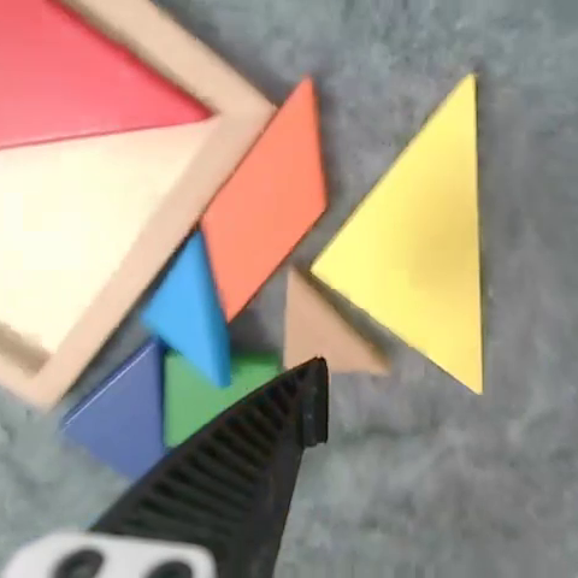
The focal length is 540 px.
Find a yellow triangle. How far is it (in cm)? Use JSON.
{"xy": [402, 259], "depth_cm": 16.0}
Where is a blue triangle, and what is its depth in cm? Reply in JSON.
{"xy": [183, 313], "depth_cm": 16.2}
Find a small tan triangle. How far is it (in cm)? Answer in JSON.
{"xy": [317, 330], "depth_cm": 17.2}
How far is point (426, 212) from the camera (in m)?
0.154
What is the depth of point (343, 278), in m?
0.163
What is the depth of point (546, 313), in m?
0.173
